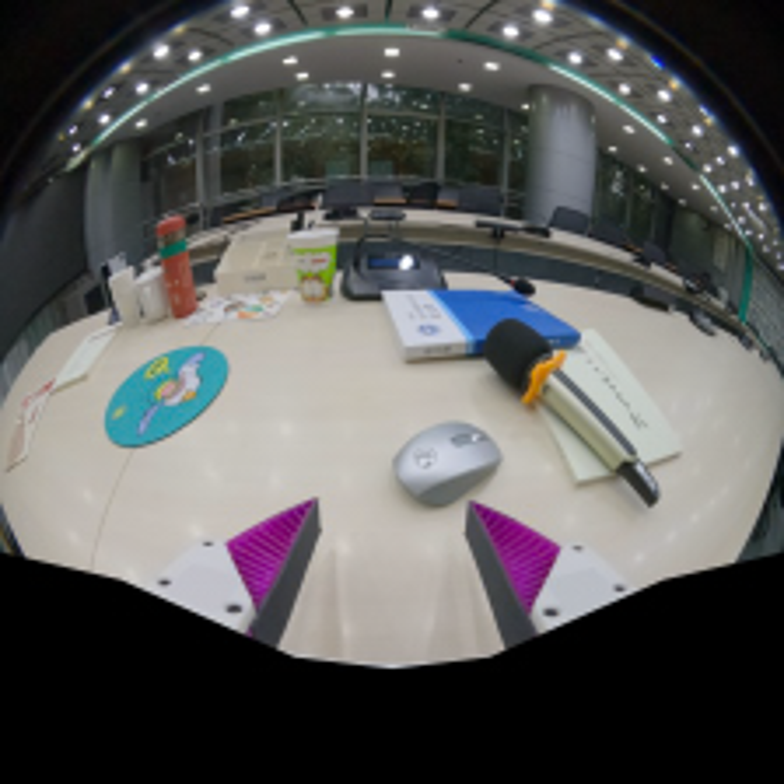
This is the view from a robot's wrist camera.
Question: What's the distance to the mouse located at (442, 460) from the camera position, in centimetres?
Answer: 23.4 cm

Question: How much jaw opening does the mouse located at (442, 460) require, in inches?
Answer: 2.3 in

